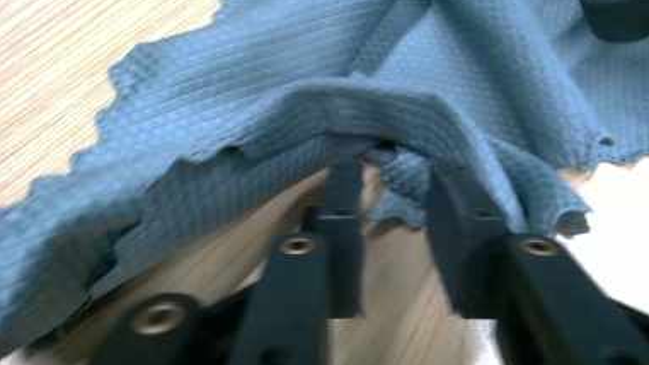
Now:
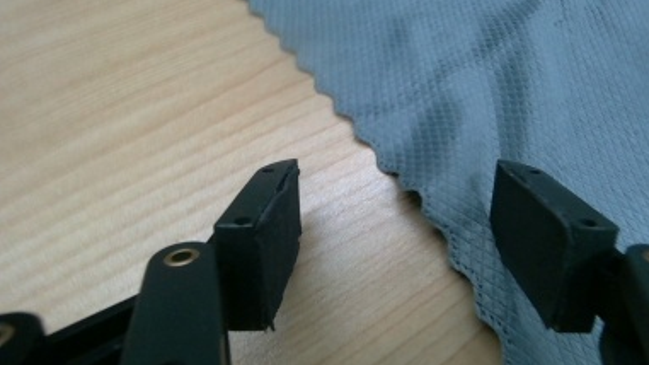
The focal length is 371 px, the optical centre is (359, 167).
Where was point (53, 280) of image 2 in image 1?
out of view
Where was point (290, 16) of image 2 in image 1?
out of view
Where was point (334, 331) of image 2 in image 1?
out of view
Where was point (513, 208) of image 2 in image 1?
on the gripper
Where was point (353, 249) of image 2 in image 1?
out of view
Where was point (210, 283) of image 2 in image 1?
on the gripper
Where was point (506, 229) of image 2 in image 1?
on the gripper
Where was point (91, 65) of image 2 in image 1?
out of view
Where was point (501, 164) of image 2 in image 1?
on the gripper
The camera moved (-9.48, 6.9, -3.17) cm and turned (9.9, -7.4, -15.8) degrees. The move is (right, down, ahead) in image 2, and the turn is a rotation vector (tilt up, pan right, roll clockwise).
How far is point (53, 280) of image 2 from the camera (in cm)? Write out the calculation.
In image 1: out of view, so can't triangulate
Depth by eye ≈ 10.1 cm
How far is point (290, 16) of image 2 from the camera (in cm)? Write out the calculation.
In image 1: out of view, so can't triangulate
Depth by eye ≈ 15.8 cm
